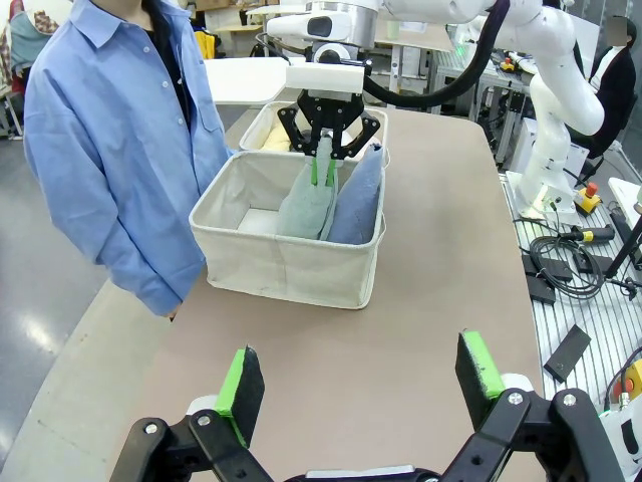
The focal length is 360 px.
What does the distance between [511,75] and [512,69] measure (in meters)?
0.127

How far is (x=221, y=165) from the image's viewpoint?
0.809m

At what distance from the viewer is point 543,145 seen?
872 millimetres

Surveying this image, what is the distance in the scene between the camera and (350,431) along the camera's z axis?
0.435m

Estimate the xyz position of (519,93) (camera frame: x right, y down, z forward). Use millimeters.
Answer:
(1358, -1035, 2071)

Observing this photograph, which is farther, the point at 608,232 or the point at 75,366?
the point at 75,366

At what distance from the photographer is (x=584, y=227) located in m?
0.922

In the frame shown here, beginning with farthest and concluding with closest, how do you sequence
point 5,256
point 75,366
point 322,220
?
1. point 5,256
2. point 75,366
3. point 322,220

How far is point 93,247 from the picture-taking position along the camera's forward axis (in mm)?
611

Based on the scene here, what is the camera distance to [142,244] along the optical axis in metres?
0.681

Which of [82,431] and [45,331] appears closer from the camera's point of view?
[82,431]

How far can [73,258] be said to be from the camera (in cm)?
188.8

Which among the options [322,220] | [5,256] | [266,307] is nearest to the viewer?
[322,220]

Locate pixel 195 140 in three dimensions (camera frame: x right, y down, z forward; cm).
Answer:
(-26.0, -22.0, 70.6)

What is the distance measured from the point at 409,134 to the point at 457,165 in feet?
0.623

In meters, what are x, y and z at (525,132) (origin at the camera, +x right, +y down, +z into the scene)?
(1.373, -0.760, 2.084)

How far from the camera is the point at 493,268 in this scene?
2.082 ft

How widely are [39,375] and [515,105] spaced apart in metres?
3.314

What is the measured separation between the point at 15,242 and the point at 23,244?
0.109m

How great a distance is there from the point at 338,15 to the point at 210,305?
1.526ft

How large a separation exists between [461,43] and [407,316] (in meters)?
2.752

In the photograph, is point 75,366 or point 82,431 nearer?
point 82,431

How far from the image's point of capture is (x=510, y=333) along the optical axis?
1.744ft
